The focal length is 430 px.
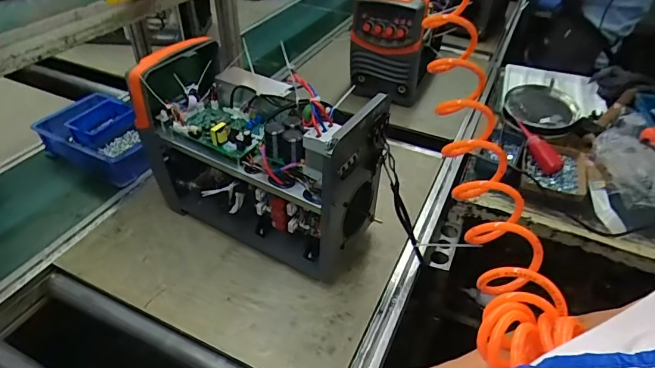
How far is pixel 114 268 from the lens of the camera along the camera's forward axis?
0.829 metres

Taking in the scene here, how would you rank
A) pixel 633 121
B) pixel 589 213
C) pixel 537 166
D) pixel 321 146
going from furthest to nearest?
pixel 633 121 > pixel 537 166 > pixel 589 213 > pixel 321 146

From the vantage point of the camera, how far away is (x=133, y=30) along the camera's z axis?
4.219 feet

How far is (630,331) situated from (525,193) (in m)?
0.793

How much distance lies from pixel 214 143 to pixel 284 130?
13.6 cm

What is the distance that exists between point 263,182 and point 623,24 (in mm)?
1762

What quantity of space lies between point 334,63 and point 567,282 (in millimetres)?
944

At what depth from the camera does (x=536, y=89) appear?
4.208ft

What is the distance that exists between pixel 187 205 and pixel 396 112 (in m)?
0.684

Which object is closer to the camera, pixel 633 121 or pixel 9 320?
pixel 9 320

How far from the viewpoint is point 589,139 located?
120.2cm

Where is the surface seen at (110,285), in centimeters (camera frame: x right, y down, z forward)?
(-40.3, 18.8, 79.8)

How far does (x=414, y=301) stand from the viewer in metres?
1.274

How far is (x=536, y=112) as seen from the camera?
1206 millimetres

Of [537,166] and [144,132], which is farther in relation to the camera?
[537,166]

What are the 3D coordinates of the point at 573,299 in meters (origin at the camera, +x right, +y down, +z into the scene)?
(0.724, 0.339, 1.264)

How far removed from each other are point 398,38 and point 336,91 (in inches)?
11.78

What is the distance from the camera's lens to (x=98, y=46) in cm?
152.0

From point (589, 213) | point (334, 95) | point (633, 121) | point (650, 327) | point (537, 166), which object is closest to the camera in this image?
point (650, 327)

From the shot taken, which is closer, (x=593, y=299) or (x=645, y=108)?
(x=593, y=299)

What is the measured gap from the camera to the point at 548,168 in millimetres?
1086

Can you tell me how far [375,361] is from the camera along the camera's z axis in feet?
2.391

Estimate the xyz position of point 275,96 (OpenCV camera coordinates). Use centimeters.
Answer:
(-9.3, -15.8, 77.9)
